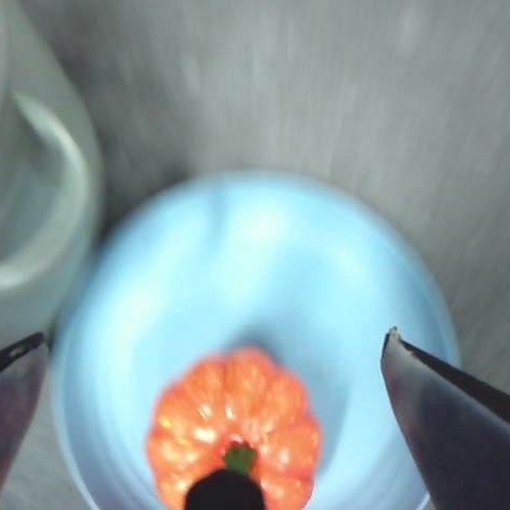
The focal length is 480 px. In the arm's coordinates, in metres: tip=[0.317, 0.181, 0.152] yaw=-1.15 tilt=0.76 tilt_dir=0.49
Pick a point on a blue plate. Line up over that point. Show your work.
Blue plate: at (273, 260)
Going straight down, the gripper lands at: (226, 383)
Gap right in the picture: about 0.025 m
Gap up in the picture: about 0.075 m
Picture right, in the arm's axes = (cos(yaw), sin(yaw)) = (cos(-1.15), sin(-1.15)) = (0.408, -0.913)
Picture up, in the arm's axes = (-sin(yaw), cos(yaw)) = (0.913, 0.408)
Move = gap right * picture right + gap up * picture up = 0.025 * (0.408, -0.913) + 0.075 * (0.913, 0.408) = (0.079, 0.008) m
Goal = tip + move = (0.317, 0.181) + (0.079, 0.008) = (0.396, 0.189) m
Distance to move = sqrt(0.079^2 + 0.008^2) = 0.079 m
Lined up to begin with (within 0.02 m)? 0.079 >= 0.02, so no
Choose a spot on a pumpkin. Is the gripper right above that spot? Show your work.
Pumpkin: at (237, 413)
Going straight down, the gripper lands at: (226, 383)
Gap right in the picture: about 0.004 m
Gap up in the picture: about -0.013 m
Picture right, in the arm's axes = (cos(yaw), sin(yaw)) = (cos(-1.15), sin(-1.15)) = (0.408, -0.913)
Picture up, in the arm's axes = (-sin(yaw), cos(yaw)) = (0.913, 0.408)
Move = gap right * picture right + gap up * picture up = 0.004 * (0.408, -0.913) + (-0.013) * (0.913, 0.408) = (-0.010, -0.009) m
Goal = tip + move = (0.317, 0.181) + (-0.010, -0.009) = (0.307, 0.172) m
Distance to move = sqrt((-0.010)^2 + (-0.009)^2) = 0.013 m
Lined up (within 0.02 m)? 0.013 < 0.02, so yes
